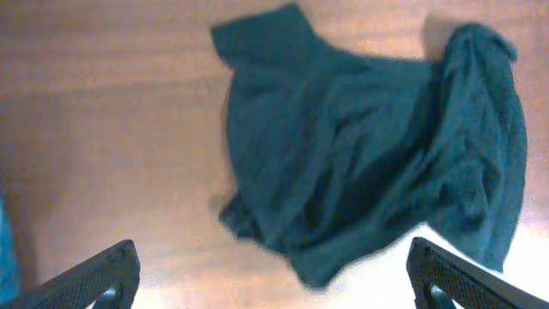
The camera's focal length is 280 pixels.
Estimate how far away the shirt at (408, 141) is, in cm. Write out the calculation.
Real size ≈ 44.1 cm
Edges: (228, 149), (526, 136)
Size in the image = sqrt((526 - 228)^2 + (149 - 136)^2) = 298 px
Distance from the camera = focal length * real size / size in the image = 280 * 44.1 / 298 = 41.4 cm
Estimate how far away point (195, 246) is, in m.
0.376
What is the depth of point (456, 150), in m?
0.406
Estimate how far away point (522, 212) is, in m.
0.414
